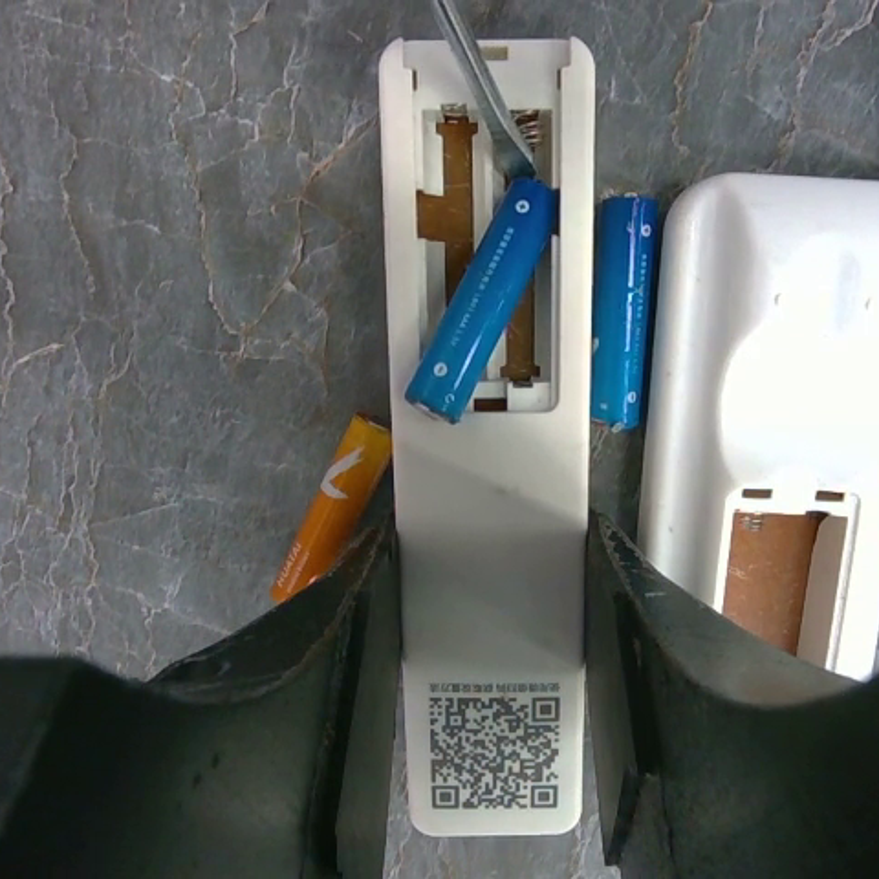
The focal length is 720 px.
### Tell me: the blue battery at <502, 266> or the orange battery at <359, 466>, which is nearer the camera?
It's the blue battery.

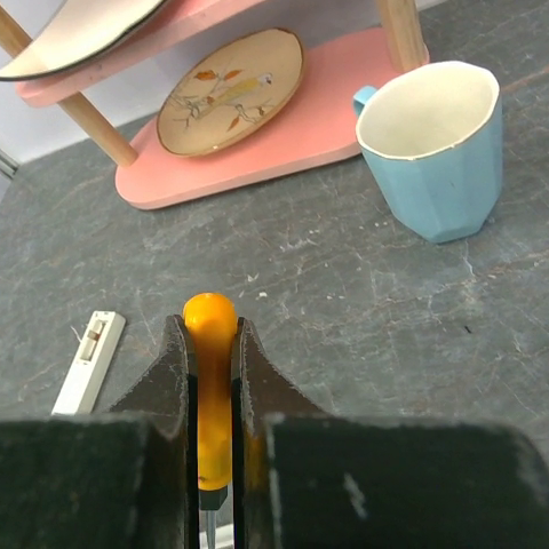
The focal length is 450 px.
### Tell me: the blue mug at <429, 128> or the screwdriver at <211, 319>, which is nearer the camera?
It's the screwdriver.

